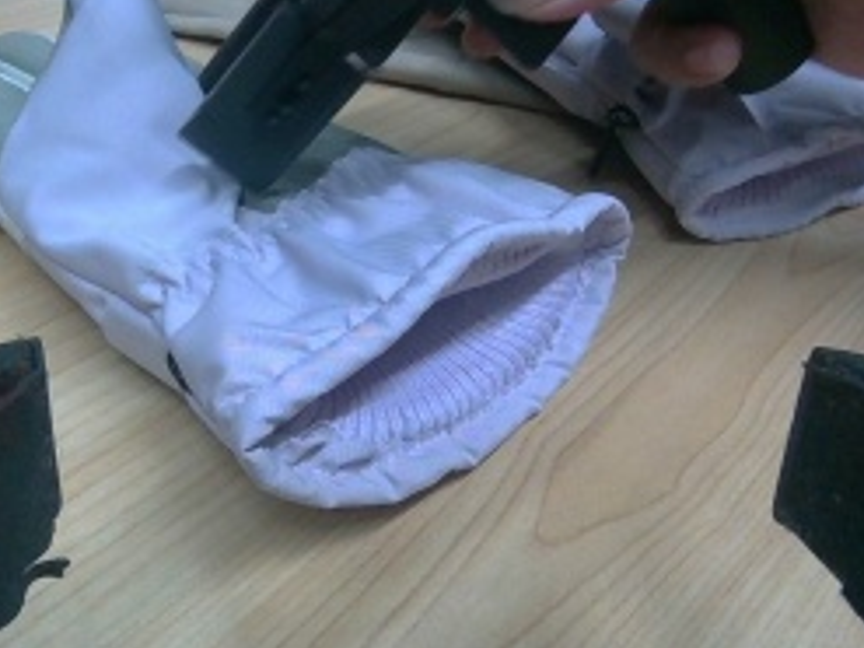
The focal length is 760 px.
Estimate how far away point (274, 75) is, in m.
0.164
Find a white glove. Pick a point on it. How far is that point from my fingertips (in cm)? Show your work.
Where the fingertips would meet: pixel (411, 397), depth ≈ 11.4 cm
White glove: pixel (365, 320), depth ≈ 13.9 cm
Ahead = object depth - fingertip depth = 13.9 - 11.4 = 2.5 cm
Right of the fingertips ≈ -0.6 cm
Down from the fingertips ≈ -1.2 cm
Straight-line distance = sqrt(ahead^2 + right^2 + down^2) = sqrt(2.5^2 + (-0.6)^2 + (-1.2)^2) = 2.8 cm
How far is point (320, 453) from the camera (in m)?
0.139
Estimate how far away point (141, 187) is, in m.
0.186
